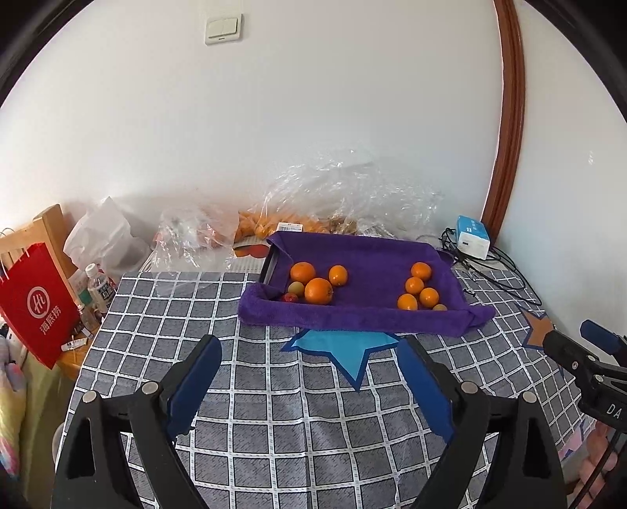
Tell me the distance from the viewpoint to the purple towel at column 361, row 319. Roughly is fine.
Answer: Looks like 32 centimetres.
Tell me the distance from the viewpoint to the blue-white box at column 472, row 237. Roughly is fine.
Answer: Looks like 50 centimetres.
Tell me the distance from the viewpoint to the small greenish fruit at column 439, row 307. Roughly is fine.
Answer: Looks like 34 centimetres.
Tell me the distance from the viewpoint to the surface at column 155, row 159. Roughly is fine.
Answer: Looks like 48 centimetres.
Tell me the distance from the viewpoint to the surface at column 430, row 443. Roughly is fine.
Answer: Looks like 19 centimetres.
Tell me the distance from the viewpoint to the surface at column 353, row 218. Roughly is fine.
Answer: Looks like 53 centimetres.
